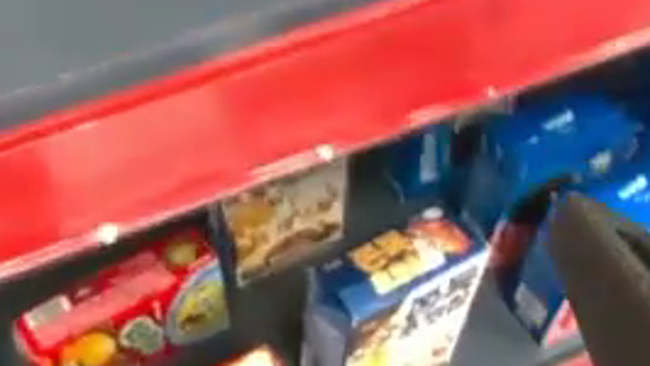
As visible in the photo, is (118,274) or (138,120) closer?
(138,120)

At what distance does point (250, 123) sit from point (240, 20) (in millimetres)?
29

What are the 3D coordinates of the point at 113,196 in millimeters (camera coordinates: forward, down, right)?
(221, 4, -60)

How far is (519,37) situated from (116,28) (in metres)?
0.126

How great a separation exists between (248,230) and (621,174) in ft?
0.819

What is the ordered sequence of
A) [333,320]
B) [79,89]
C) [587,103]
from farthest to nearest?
[587,103], [333,320], [79,89]

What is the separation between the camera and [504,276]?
60.7 centimetres

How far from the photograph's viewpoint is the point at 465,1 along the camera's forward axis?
0.250 m

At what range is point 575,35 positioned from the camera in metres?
0.281

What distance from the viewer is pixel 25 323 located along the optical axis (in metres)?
0.476

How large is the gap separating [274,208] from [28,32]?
34.6 centimetres

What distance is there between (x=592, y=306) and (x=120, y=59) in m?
0.142

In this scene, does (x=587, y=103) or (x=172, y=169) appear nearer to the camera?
(x=172, y=169)

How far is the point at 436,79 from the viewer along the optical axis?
261 millimetres

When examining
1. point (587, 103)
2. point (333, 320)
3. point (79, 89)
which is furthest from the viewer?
point (587, 103)

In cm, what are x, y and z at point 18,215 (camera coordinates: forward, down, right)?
(20.7, 0.8, -8.3)

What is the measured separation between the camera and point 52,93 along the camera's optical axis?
0.208 meters

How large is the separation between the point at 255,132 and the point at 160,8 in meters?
0.045

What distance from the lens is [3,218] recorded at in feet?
0.674

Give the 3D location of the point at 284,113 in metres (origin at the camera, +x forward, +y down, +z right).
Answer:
(0.239, -0.020, -0.013)

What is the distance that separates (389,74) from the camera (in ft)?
0.823

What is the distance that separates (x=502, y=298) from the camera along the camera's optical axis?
0.603 metres

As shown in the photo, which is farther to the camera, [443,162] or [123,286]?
[443,162]
